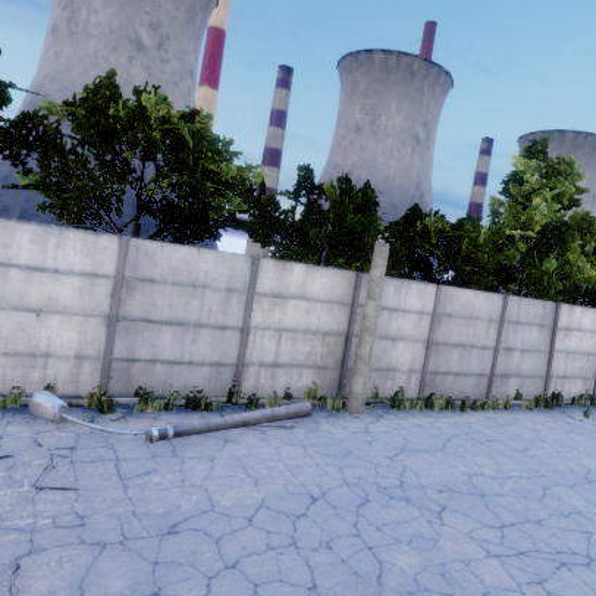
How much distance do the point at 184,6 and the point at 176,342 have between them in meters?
78.1

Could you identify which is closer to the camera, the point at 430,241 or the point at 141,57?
the point at 430,241

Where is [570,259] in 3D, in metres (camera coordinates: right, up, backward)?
(10.89, 1.54, -17.37)

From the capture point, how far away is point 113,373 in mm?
11552

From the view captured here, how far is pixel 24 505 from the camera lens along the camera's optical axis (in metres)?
7.17

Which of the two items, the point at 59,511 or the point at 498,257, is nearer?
the point at 59,511

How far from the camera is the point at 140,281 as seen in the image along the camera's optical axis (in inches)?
450

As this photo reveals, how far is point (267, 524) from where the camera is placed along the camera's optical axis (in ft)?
23.7

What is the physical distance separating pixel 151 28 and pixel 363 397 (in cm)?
7553

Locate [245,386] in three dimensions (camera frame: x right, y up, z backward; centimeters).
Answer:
(-127, -231, -1267)

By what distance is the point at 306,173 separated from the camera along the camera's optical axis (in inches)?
704

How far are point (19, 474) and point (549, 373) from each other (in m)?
16.2

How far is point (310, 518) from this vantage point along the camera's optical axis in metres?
7.48

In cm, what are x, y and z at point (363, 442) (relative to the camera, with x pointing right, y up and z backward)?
(156, -331, -1075)

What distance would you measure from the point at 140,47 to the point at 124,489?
76.7m

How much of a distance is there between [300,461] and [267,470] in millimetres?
784

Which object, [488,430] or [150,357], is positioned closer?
[150,357]

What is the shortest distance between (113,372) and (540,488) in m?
9.78

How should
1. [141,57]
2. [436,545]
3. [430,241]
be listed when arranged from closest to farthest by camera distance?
1. [436,545]
2. [430,241]
3. [141,57]

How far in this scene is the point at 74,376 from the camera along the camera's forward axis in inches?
444

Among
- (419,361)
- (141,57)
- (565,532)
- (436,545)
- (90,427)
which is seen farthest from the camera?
(141,57)

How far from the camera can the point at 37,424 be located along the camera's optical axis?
9798 millimetres

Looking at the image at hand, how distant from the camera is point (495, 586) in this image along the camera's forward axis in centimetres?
625
